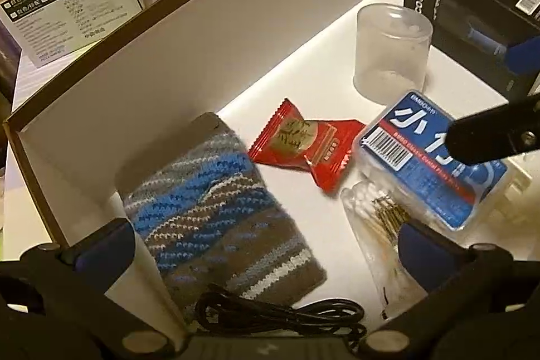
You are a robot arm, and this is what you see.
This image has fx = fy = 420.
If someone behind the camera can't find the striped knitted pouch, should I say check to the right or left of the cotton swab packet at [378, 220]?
left
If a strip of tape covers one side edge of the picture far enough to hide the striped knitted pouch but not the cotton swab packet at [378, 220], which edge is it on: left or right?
left
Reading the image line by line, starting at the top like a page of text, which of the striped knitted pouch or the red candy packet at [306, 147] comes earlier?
the red candy packet
